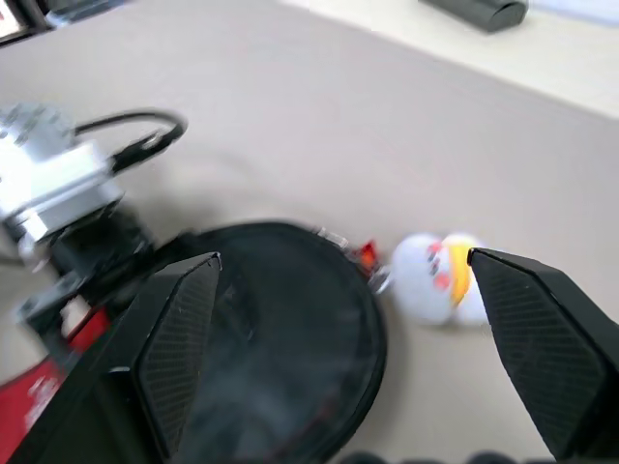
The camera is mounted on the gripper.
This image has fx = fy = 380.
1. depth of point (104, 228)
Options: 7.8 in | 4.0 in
7.8 in
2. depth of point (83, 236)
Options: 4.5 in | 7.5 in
7.5 in
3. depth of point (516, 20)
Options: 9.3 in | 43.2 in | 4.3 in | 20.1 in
20.1 in
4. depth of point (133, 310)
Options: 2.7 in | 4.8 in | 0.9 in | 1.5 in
2.7 in
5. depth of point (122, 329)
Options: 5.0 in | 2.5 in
2.5 in
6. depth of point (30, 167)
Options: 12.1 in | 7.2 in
7.2 in
